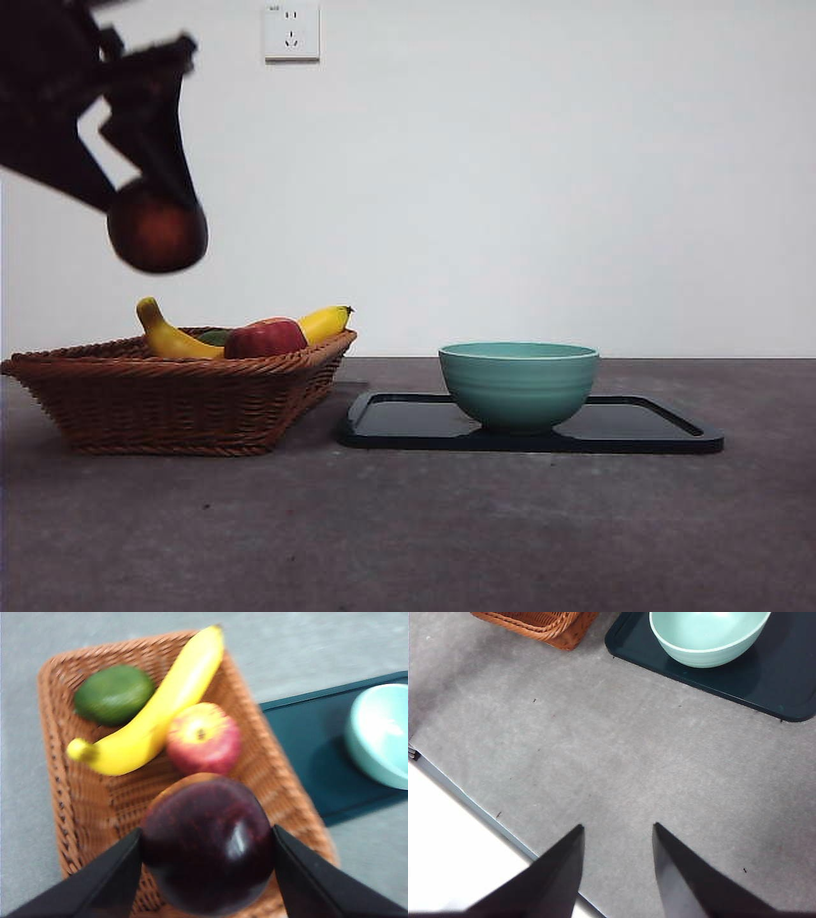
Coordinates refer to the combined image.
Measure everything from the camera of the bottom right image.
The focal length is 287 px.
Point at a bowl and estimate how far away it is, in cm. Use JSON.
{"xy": [708, 635], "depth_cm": 34.3}
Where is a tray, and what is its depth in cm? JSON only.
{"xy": [784, 683], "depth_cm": 29.6}
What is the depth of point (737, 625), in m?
0.332
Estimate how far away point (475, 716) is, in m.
0.418
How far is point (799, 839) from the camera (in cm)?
24.9
